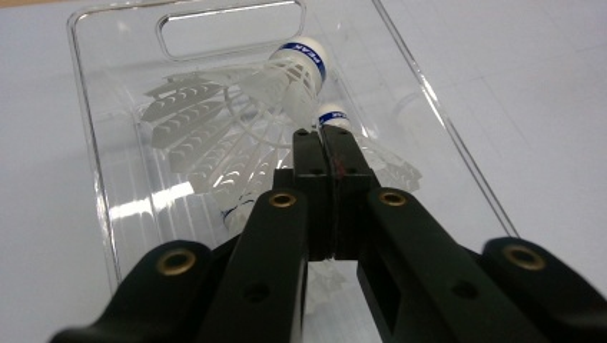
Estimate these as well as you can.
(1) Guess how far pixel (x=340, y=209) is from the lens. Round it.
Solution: From the viewpoint of this photo, pixel (x=340, y=209) is 9 cm away.
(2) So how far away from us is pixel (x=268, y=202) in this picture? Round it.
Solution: The estimated depth of pixel (x=268, y=202) from the camera is 8 cm.
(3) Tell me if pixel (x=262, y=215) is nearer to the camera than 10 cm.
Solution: yes
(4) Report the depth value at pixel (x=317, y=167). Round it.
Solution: Along the camera's viewing axis, pixel (x=317, y=167) is 9 cm out.
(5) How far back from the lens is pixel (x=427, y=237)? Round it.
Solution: Pixel (x=427, y=237) lies at roughly 7 cm from the camera.
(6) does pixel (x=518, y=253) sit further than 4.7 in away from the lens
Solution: no
